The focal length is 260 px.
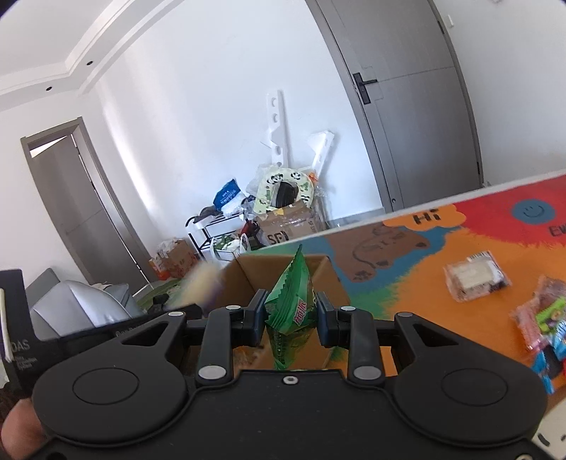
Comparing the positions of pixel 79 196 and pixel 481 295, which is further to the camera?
pixel 79 196

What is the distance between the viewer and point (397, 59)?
4.632 feet

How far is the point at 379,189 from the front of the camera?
1.894m

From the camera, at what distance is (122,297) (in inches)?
51.49

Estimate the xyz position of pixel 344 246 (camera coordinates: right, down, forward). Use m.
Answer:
(0.103, 0.024, 0.498)

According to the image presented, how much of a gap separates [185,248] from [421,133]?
2.330 metres

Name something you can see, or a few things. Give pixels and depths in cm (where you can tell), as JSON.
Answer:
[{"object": "colourful table mat", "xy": [407, 269], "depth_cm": 36.7}, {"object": "clear-wrapped cake", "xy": [474, 276]}, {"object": "green snack bag", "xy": [292, 308], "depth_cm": 11.8}]

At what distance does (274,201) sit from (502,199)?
149.3 centimetres

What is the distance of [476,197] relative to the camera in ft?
1.443

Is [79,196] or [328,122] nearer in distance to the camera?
[328,122]

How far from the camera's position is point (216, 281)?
10.69 inches

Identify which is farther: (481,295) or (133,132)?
(133,132)

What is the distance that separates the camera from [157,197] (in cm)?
240.4

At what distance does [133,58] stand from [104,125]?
808 mm

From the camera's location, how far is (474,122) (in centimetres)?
143.9

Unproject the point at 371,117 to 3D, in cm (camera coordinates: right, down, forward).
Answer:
(56.6, -80.7, 165.7)

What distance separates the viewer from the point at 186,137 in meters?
2.023

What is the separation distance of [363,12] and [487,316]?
1940 mm
